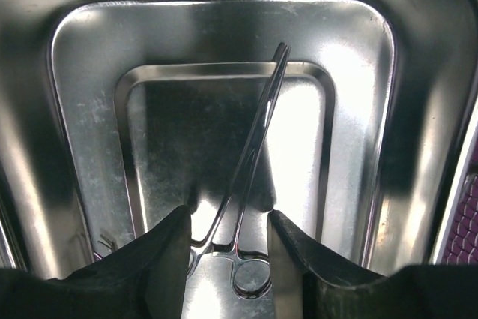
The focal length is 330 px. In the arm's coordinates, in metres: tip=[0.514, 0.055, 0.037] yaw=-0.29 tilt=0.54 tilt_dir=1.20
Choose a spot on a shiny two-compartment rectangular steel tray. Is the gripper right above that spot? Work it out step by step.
Shiny two-compartment rectangular steel tray: pixel (71, 62)
Where the gripper would land: (227, 206)
Gap right in the picture ≈ -0.063 m
Gap up in the picture ≈ 0.068 m
Picture right, in the arm's axes = (cos(yaw), sin(yaw)) = (cos(-0.29), sin(-0.29)) = (0.958, -0.286)
Picture up, in the arm's axes = (-sin(yaw), cos(yaw)) = (0.286, 0.958)
Move = gap right × picture right + gap up × picture up = -0.063 × (0.958, -0.286) + 0.068 × (0.286, 0.958) = (-0.041, 0.083) m
New position = tip + move = (0.514, 0.055) + (-0.041, 0.083) = (0.473, 0.138) m
Length of the move = √((-0.041)² + 0.083²) = 0.093 m
Lined up (within 0.02 m)? 0.093 ≥ 0.02, so no
